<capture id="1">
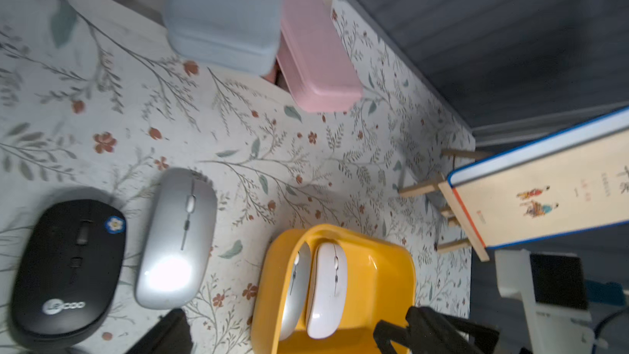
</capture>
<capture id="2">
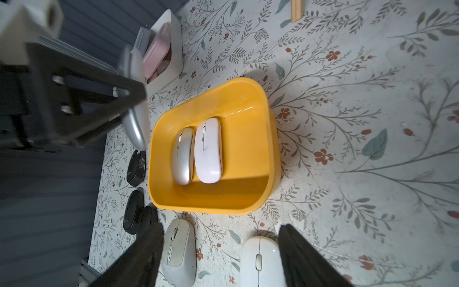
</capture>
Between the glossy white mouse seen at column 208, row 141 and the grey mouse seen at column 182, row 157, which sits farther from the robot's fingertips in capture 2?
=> grey mouse
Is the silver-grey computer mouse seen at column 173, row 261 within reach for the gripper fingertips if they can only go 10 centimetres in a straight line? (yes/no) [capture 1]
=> No
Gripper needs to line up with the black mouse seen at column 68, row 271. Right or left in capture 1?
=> left
